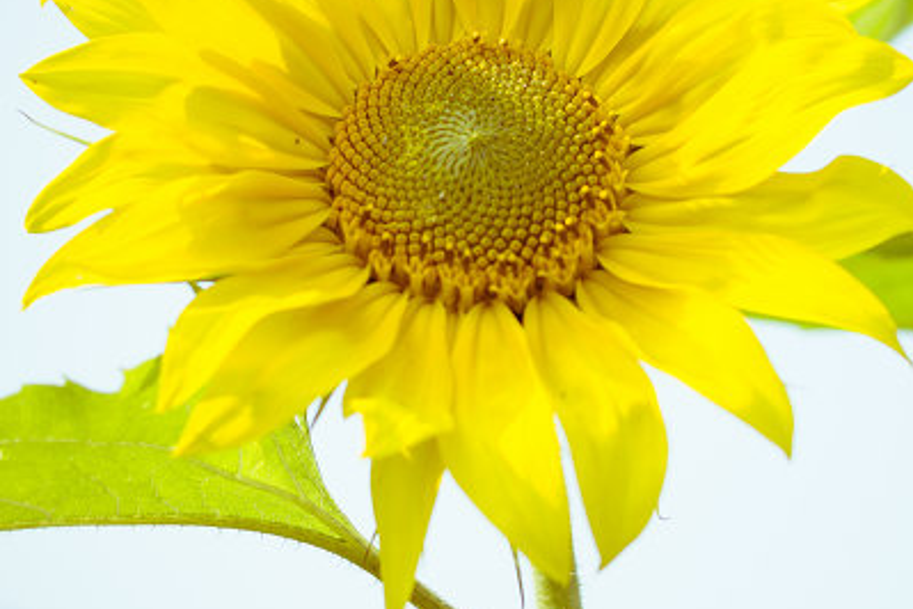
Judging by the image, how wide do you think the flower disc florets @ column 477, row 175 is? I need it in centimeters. 5.1 centimeters
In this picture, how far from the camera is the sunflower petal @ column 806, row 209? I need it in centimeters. 46.8 centimeters
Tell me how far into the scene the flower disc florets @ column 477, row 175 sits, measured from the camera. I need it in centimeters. 51.0 centimeters
